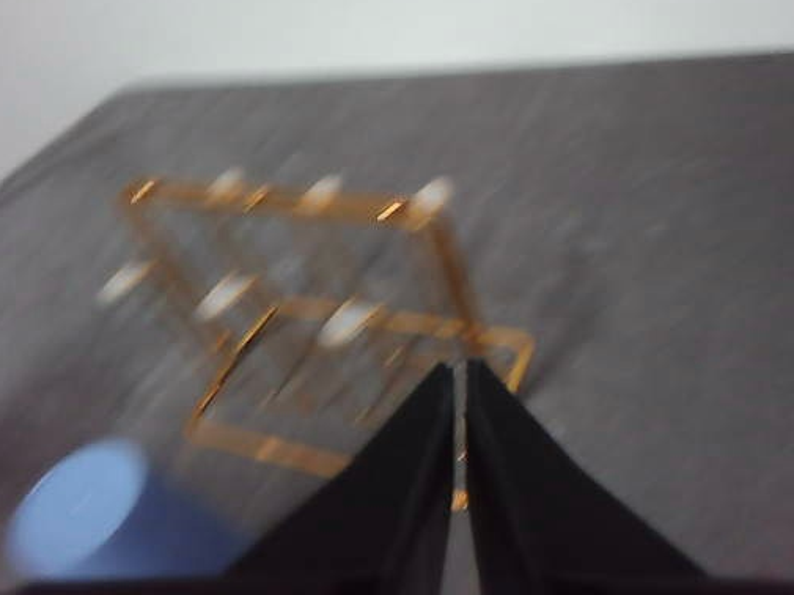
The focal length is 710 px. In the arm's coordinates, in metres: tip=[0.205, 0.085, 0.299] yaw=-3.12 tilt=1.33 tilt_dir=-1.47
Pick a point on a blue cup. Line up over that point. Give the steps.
Blue cup: pixel (102, 517)
Spot straight below the gripper: below the picture
Error right in the picture ≈ -0.186 m
Error up in the picture ≈ 0.081 m
Picture right, in the arm's axes = (cos(yaw), sin(yaw)) = (cos(-3.12), sin(-3.12)) = (-1.000, -0.022)
Picture up, in the arm's axes = (-sin(yaw), cos(yaw)) = (0.022, -1.000)
Move = error right * picture right + error up * picture up = -0.186 * (-1.000, -0.022) + 0.081 * (0.022, -1.000) = (0.188, -0.077) m
Goal = tip + move = (0.205, 0.085) + (0.188, -0.077) = (0.393, 0.008) m
Length of the move = sqrt(0.188^2 + (-0.077)^2) = 0.203 m
Lined up to begin with (within 0.02 m)? 0.203 >= 0.02, so no
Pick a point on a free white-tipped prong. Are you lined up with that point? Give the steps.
Free white-tipped prong: pixel (134, 271)
Spot straight below the gripper: below the picture
Error right in the picture ≈ -0.237 m
Error up in the picture ≈ 0.244 m
Picture right, in the arm's axes = (cos(yaw), sin(yaw)) = (cos(-3.12), sin(-3.12)) = (-1.000, -0.022)
Picture up, in the arm's axes = (-sin(yaw), cos(yaw)) = (0.022, -1.000)
Move = error right * picture right + error up * picture up = -0.237 * (-1.000, -0.022) + 0.244 * (0.022, -1.000) = (0.242, -0.239) m
Goal = tip + move = (0.205, 0.085) + (0.242, -0.239) = (0.447, -0.154) m
Length of the move = sqrt(0.242^2 + (-0.239)^2) = 0.340 m
Lined up (within 0.02 m)? 0.340 >= 0.02, so no
